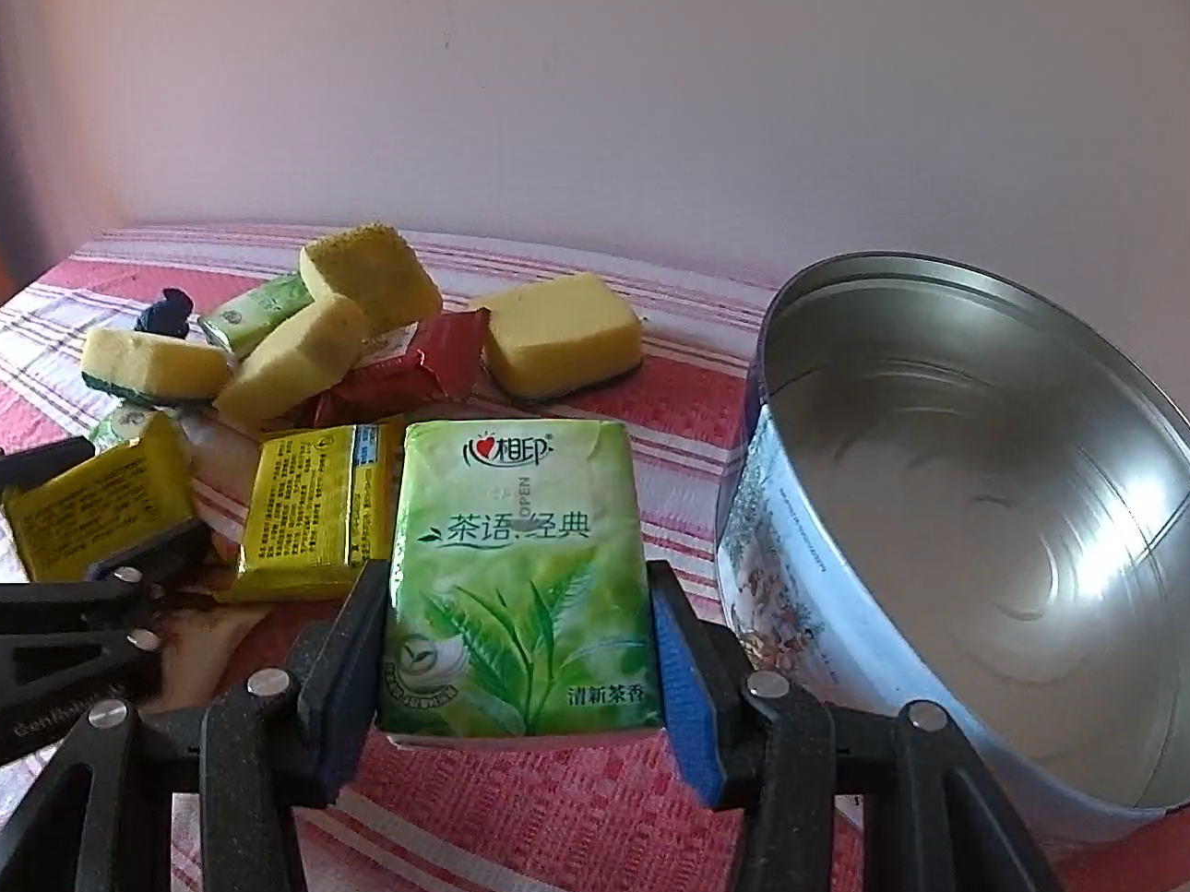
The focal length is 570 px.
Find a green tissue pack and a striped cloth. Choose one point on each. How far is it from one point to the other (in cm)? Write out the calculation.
Green tissue pack: pixel (519, 600), depth ≈ 10.3 cm
Striped cloth: pixel (565, 867), depth ≈ 11.9 cm
Gap in the image plane ≈ 8.8 cm
Depth gap = 11.9 - 10.3 = 1.6 cm
Total distance = √(gap in the image plane² + depth gap²) = √(8.8² + 1.6²) = 8.9 cm
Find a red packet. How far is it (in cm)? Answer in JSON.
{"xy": [422, 363], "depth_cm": 22.6}
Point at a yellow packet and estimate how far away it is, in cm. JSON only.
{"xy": [320, 517], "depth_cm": 18.6}
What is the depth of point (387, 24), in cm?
36.7
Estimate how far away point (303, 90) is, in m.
0.431
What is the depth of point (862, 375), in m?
0.236
